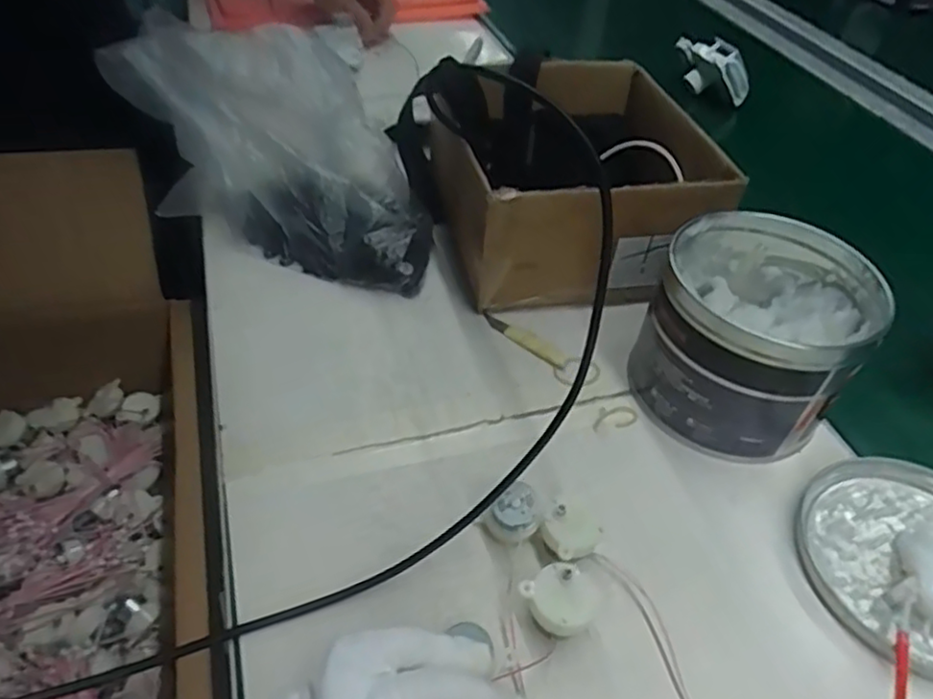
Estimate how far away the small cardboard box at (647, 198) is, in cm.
54.9
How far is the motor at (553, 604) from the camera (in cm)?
32.9
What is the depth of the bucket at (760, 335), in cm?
43.8
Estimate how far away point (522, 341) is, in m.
0.48
